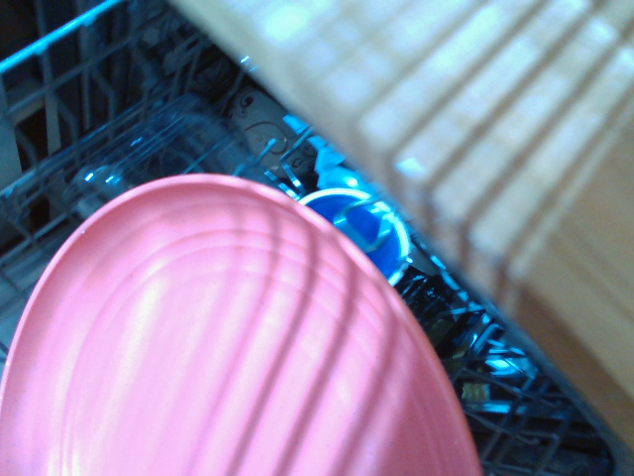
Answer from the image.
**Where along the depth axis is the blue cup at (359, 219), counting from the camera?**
~411 millimetres

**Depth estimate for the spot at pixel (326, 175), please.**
~471 millimetres

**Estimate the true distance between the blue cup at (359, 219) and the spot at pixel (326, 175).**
~73 millimetres

